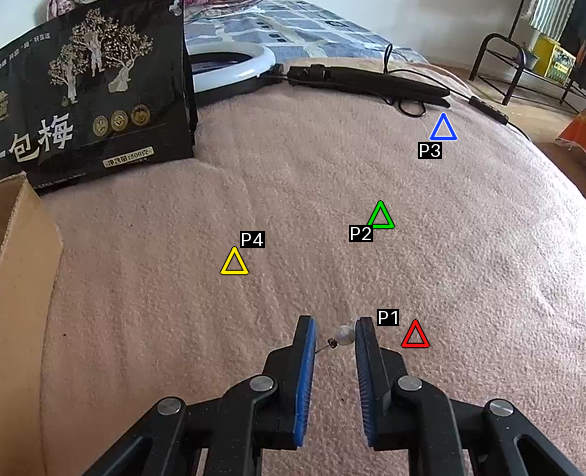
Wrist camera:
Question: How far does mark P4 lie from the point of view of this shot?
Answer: 17.9 cm from the camera.

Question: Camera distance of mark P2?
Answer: Roughly 20.8 cm.

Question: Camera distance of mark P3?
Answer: It's about 30.9 cm away.

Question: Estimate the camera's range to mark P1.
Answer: Its depth is about 15.0 cm.

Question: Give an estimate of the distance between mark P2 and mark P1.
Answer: I get 9.1 cm.

